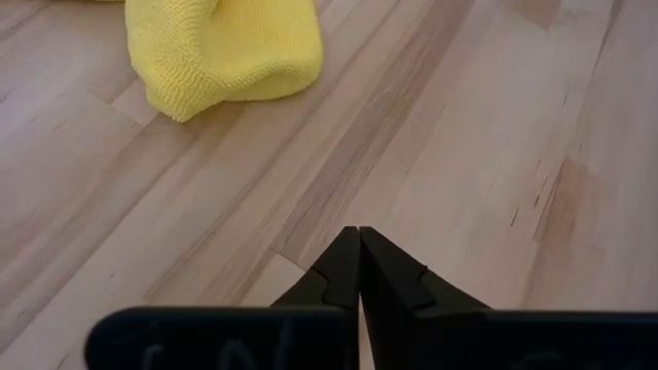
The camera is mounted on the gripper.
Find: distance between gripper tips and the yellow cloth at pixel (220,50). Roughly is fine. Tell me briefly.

approx 12 centimeters

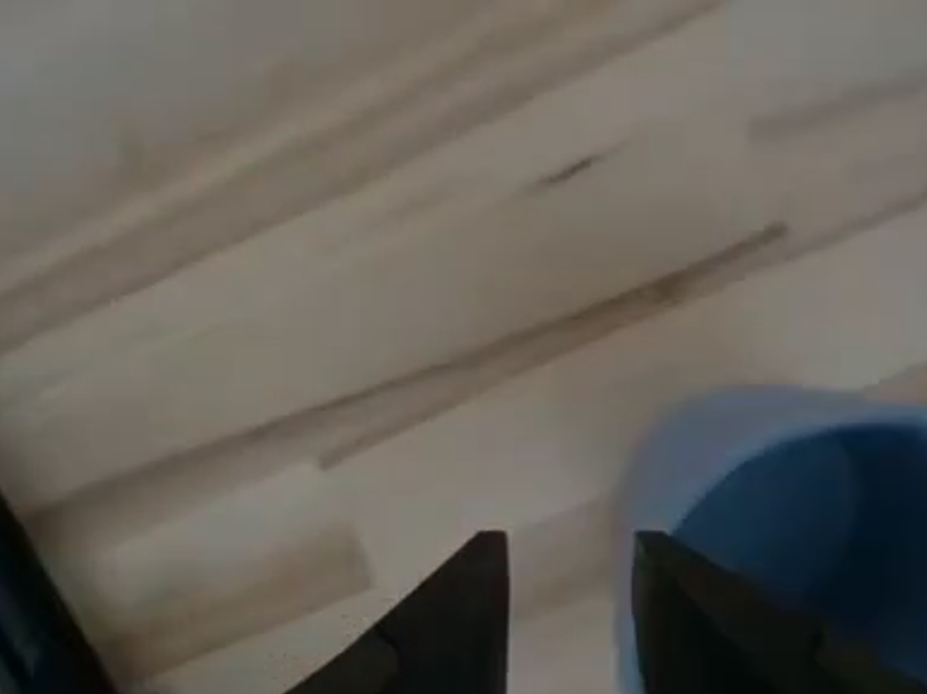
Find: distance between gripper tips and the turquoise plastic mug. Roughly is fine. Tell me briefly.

approx 15 centimeters

